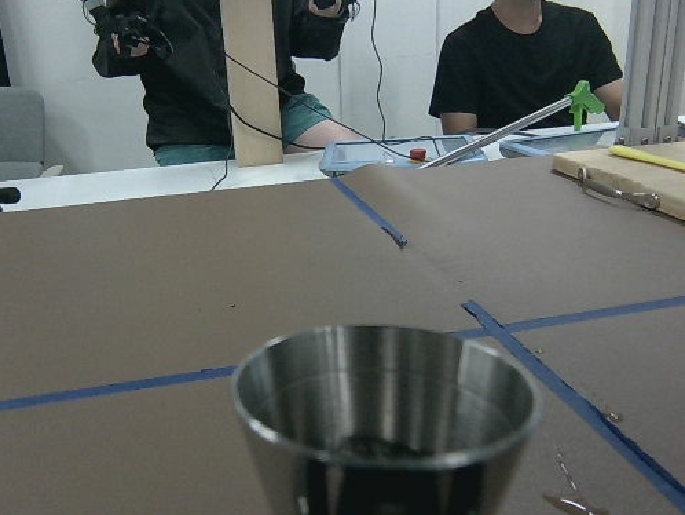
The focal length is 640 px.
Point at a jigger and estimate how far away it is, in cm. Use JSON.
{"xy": [388, 433], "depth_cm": 20.5}
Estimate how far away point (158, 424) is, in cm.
30.0
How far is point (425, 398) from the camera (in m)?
0.206
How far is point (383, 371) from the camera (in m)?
0.212
